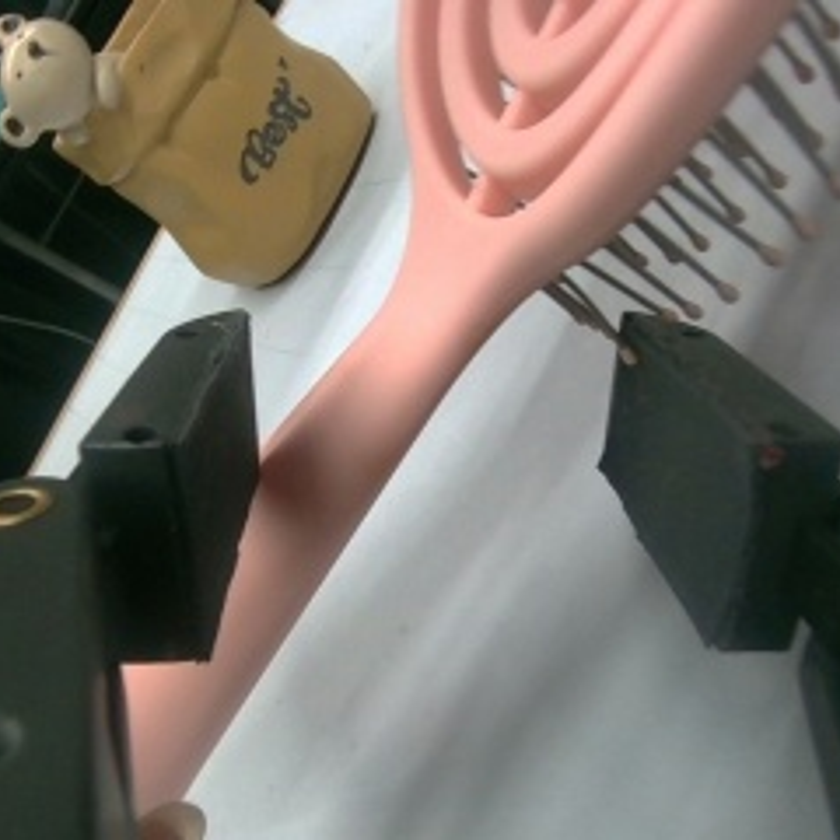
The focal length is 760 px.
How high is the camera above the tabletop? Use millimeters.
~100 mm
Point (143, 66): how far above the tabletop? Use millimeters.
~71 mm
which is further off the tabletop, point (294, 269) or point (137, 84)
point (137, 84)
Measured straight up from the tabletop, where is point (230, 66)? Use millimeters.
~52 mm
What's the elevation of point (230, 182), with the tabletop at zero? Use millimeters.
~35 mm
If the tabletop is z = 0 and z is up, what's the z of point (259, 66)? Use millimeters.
~45 mm
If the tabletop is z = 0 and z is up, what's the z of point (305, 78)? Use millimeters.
~31 mm
